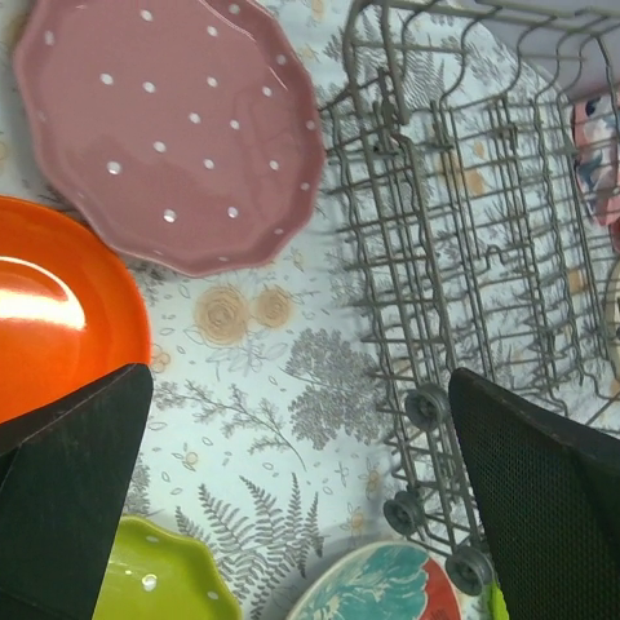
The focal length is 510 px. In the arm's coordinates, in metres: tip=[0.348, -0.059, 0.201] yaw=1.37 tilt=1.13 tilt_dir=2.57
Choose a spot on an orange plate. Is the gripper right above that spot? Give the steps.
Orange plate: at (20, 309)
Spot straight below the gripper: (110, 376)
Error right in the picture ≈ -0.048 m
Error up in the picture ≈ 0.034 m
Picture right, in the arm's axes = (cos(yaw), sin(yaw)) = (cos(1.37), sin(1.37)) = (0.199, 0.980)
Picture up, in the arm's axes = (-sin(yaw), cos(yaw)) = (-0.980, 0.199)
Move = error right · picture right + error up · picture up = -0.048 · (0.199, 0.980) + 0.034 · (-0.980, 0.199) = (-0.043, -0.040) m
Goal = tip + move = (0.348, -0.059) + (-0.043, -0.040) = (0.305, -0.099) m
Length of the move = √((-0.043)² + (-0.040)²) = 0.059 m
Lined up (within 0.02 m)? 0.059 ≥ 0.02, so no
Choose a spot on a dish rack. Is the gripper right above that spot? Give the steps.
Dish rack: at (482, 264)
Spot straight below the gripper: (110, 376)
Error right in the picture ≈ 0.362 m
Error up in the picture ≈ 0.116 m
Picture right, in the arm's axes = (cos(yaw), sin(yaw)) = (cos(1.37), sin(1.37)) = (0.199, 0.980)
Picture up, in the arm's axes = (-sin(yaw), cos(yaw)) = (-0.980, 0.199)
Move = error right · picture right + error up · picture up = 0.362 · (0.199, 0.980) + 0.116 · (-0.980, 0.199) = (-0.042, 0.378) m
Goal = tip + move = (0.348, -0.059) + (-0.042, 0.378) = (0.306, 0.319) m
Length of the move = √((-0.042)² + 0.378²) = 0.380 m
Lined up (within 0.02 m)? 0.380 ≥ 0.02, so no
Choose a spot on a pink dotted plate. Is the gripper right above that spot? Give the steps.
Pink dotted plate: at (172, 110)
Spot straight below the gripper: (110, 376)
Error right in the picture ≈ 0.024 m
Error up in the picture ≈ 0.162 m
Picture right, in the arm's axes = (cos(yaw), sin(yaw)) = (cos(1.37), sin(1.37)) = (0.199, 0.980)
Picture up, in the arm's axes = (-sin(yaw), cos(yaw)) = (-0.980, 0.199)
Move = error right · picture right + error up · picture up = 0.024 · (0.199, 0.980) + 0.162 · (-0.980, 0.199) = (-0.154, 0.056) m
Goal = tip + move = (0.348, -0.059) + (-0.154, 0.056) = (0.194, -0.003) m
Length of the move = √((-0.154)² + 0.056²) = 0.164 m
Lined up (within 0.02 m)? 0.164 ≥ 0.02, so no
